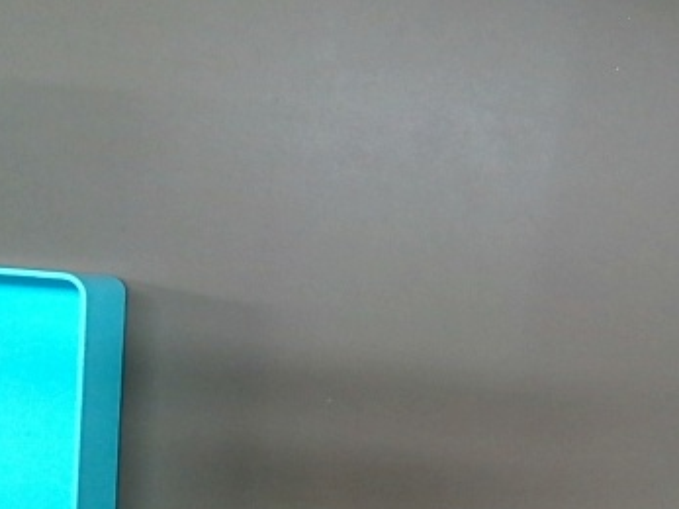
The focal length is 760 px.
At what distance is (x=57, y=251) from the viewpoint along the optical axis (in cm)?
59.6

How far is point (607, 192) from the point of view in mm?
566

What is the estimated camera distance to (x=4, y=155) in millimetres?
595

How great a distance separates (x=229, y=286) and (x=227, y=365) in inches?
2.39

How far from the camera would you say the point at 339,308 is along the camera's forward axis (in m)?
0.58

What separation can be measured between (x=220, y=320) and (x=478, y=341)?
0.20m

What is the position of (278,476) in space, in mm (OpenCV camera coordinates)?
(-47, 174, 593)

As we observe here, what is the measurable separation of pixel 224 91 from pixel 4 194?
0.18 metres

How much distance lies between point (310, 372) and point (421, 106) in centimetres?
22.0

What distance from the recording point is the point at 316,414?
0.59 meters

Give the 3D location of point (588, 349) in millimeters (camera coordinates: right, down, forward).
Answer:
(193, 74, 572)

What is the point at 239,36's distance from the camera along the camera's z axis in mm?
579

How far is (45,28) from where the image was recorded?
58.8 cm

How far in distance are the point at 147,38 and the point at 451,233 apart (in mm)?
269

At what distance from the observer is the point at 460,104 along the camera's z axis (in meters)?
0.57

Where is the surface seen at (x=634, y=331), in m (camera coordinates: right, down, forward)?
(0.229, 0.060, 0.569)

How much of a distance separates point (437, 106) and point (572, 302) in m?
0.18

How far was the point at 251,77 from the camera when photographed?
58.0 centimetres
